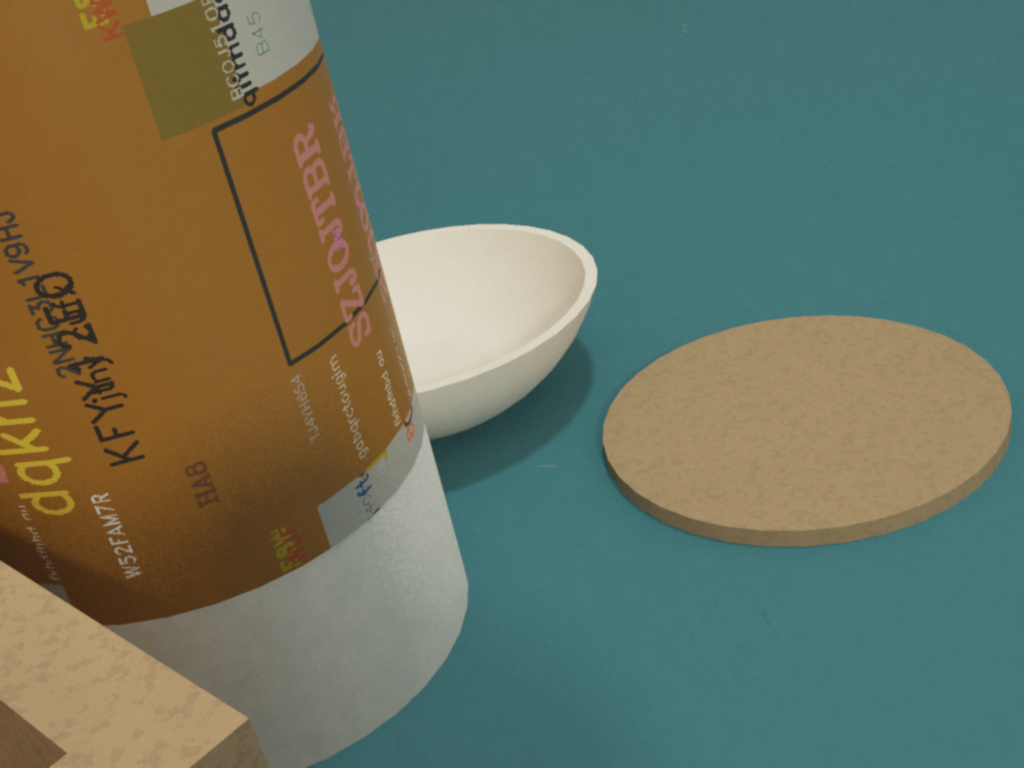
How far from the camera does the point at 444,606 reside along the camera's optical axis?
23.7cm

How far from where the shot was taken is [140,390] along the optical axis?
18.1 centimetres

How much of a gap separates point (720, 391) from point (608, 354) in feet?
0.145

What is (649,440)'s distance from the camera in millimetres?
283

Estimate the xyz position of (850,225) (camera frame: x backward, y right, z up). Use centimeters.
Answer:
(-37.1, 10.2, 4.8)

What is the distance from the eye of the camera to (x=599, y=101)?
528 mm

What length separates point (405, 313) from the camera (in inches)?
13.99

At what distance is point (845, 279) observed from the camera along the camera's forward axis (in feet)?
1.120

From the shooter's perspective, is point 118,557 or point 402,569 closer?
point 118,557

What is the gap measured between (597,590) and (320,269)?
9.2cm

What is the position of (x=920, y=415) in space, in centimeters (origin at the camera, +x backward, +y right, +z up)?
(-27.0, 9.0, -0.7)

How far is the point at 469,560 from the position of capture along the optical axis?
10.38 inches

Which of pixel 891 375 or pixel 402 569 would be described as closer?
pixel 402 569

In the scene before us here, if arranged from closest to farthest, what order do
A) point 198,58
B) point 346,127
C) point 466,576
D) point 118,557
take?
point 198,58 < point 118,557 < point 466,576 < point 346,127

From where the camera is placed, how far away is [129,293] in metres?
0.175

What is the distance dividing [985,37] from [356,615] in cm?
40.3

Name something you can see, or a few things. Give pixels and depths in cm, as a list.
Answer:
- coaster (808,430): 27.4 cm
